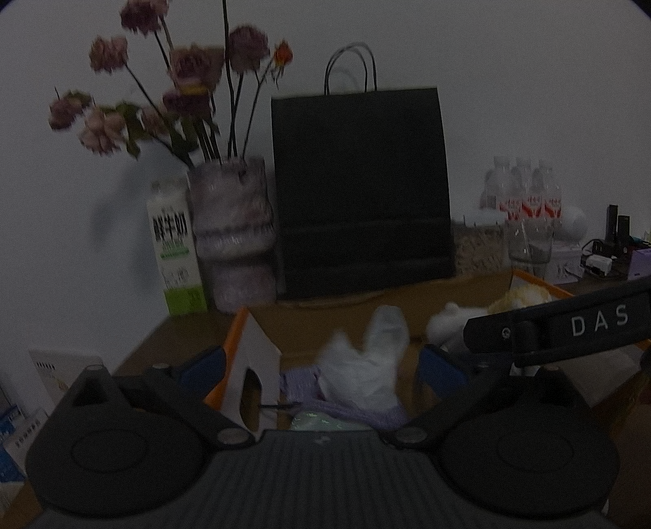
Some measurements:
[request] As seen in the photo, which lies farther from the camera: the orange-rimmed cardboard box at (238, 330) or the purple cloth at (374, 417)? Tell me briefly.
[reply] Probably the orange-rimmed cardboard box.
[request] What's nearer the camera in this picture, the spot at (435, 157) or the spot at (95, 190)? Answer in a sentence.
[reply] The spot at (435, 157) is closest.
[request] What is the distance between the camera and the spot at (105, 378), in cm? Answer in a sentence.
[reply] That's 7.4 centimetres.
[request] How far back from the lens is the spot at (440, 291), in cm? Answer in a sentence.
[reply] That's 32.9 centimetres.
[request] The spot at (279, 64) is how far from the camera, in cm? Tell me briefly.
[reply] Looks like 28.4 centimetres.
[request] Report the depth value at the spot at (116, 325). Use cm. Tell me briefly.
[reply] Maybe 62.7 centimetres.
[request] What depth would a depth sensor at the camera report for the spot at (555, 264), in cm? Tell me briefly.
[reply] Somewhere near 43.1 centimetres.
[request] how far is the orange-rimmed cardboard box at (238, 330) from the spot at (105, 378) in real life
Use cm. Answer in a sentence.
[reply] They're about 19.1 centimetres apart.
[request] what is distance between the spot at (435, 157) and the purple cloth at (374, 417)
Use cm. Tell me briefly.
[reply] Estimated: 36.7 centimetres.
